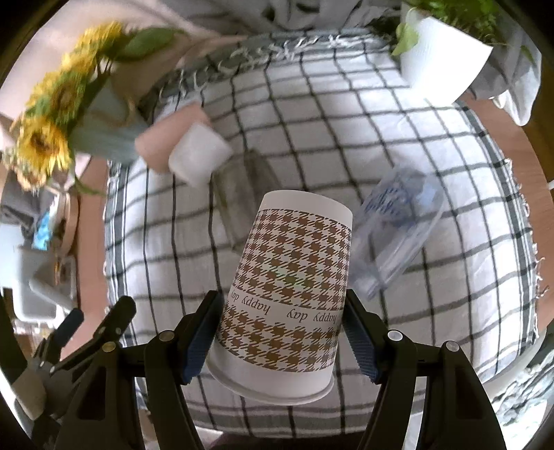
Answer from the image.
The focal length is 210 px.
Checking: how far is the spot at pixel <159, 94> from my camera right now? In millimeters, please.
308 mm

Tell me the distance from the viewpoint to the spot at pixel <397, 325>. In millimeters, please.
189 mm

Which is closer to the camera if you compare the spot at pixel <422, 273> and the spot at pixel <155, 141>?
the spot at pixel <422, 273>

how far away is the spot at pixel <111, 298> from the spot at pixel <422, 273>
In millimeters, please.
465 mm

